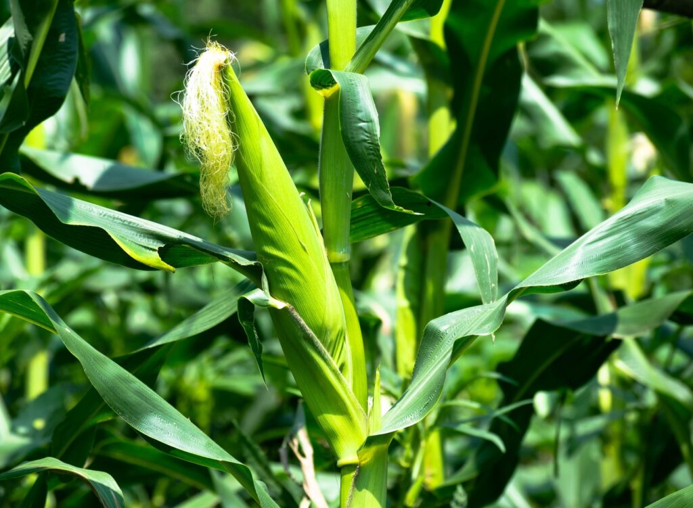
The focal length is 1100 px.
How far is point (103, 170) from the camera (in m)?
0.970
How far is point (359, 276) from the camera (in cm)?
155.3
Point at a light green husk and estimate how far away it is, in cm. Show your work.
Location: (280, 247)
Edge pixels: (207, 50), (356, 458)
Apparent size = sqrt((356 - 207)^2 + (458 - 50)^2) = 434 px
Actual size: about 29.0 cm
Distance = focal length * actual size / apparent size = 1100 * 29.0 / 434 = 73.5 cm
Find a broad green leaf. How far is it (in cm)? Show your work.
Location: (551, 374)
Edge pixels: (453, 484), (688, 291)
Apparent size = sqrt((688 - 453)^2 + (484 - 291)^2) = 304 px
Actual size: about 27.1 cm
Distance = focal length * actual size / apparent size = 1100 * 27.1 / 304 = 98.1 cm
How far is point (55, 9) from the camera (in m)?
0.859
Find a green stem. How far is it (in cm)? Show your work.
Location: (42, 353)
Edge pixels: (35, 228), (36, 396)
Apparent size = sqrt((36 - 35)^2 + (396 - 228)^2) = 168 px
Actual size: about 18.4 cm
Distance = focal length * actual size / apparent size = 1100 * 18.4 / 168 = 120.5 cm
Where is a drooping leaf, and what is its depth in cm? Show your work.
Location: (105, 176)
Edge pixels: (21, 162), (198, 192)
Apparent size = sqrt((198 - 21)^2 + (192 - 162)^2) = 180 px
Actual size: about 15.9 cm
Distance = focal length * actual size / apparent size = 1100 * 15.9 / 180 = 97.2 cm
